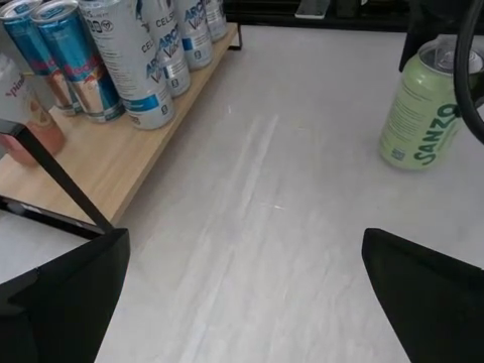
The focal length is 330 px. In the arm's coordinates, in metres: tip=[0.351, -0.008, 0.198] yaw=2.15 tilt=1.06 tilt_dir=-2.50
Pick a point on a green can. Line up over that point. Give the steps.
Green can: at (421, 101)
Going straight down, the gripper lands: below the picture
Gap right in the picture ≈ 0.164 m
Gap up in the picture ≈ 0.187 m
Picture right, in the arm's axes = (cos(yaw), sin(yaw)) = (cos(2.15), sin(2.15)) = (-0.547, 0.837)
Picture up, in the arm's axes = (-sin(yaw), cos(yaw)) = (-0.837, -0.547)
Move = gap right × picture right + gap up × picture up = 0.164 × (-0.547, 0.837) + 0.187 × (-0.837, -0.547) = (-0.246, 0.035) m
New position = tip + move = (0.351, -0.008) + (-0.246, 0.035) = (0.105, 0.027) m
Distance to move = √((-0.246)² + 0.035²) = 0.248 m
Lined up to begin with (within 0.02 m)? 0.248 ≥ 0.02, so no
